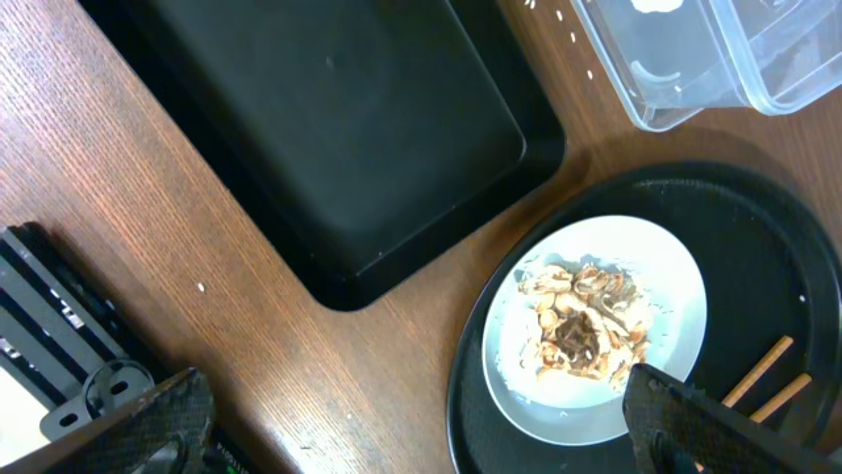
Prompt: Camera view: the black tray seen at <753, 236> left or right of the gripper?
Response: right

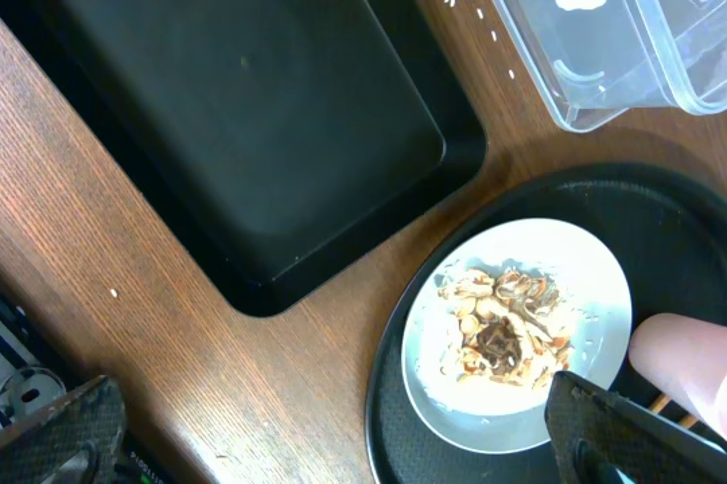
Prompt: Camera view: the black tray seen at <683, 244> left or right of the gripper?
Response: right

